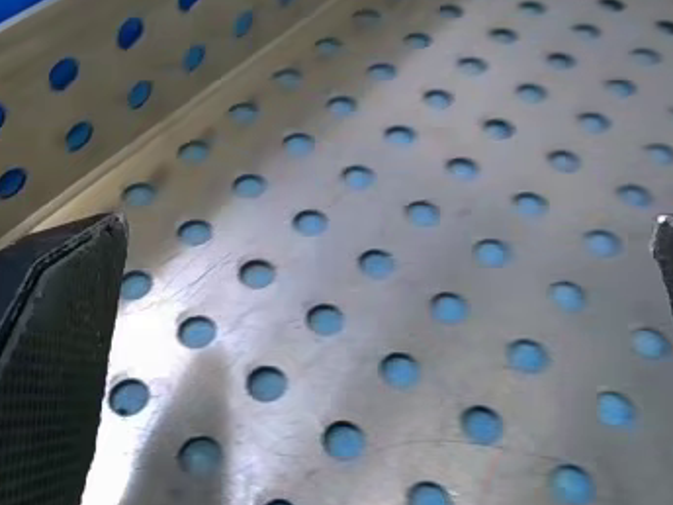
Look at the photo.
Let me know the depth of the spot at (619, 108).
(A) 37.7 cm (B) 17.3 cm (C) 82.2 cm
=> B
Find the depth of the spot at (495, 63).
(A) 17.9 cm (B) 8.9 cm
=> A
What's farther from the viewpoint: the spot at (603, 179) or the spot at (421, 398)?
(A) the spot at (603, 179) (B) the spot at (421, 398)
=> A
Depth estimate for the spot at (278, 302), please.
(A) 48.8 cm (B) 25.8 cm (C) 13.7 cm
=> C
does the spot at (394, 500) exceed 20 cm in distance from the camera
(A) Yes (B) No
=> B
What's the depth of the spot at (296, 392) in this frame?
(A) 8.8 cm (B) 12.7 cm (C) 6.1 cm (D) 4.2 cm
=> B
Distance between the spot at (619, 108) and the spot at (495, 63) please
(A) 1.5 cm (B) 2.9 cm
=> B
